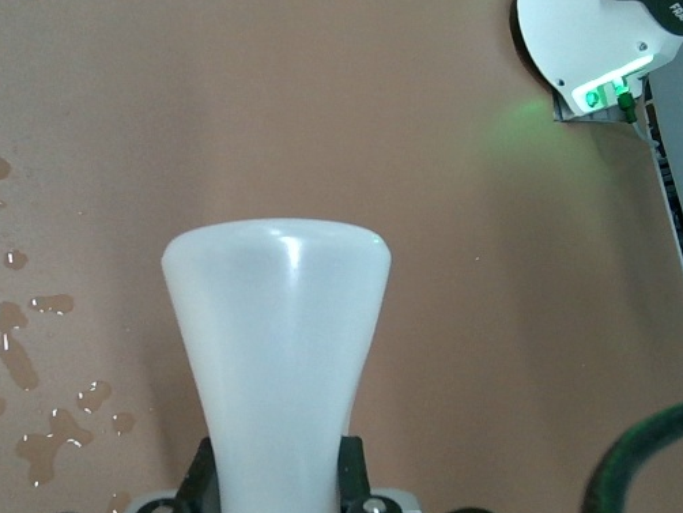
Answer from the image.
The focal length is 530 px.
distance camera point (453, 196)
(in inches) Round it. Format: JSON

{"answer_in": 19}

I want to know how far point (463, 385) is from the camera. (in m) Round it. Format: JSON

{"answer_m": 0.43}

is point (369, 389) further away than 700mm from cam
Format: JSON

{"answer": false}

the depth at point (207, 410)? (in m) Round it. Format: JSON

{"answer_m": 0.14}

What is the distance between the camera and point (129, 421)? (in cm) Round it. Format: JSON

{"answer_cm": 29}

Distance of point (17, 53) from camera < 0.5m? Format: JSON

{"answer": true}

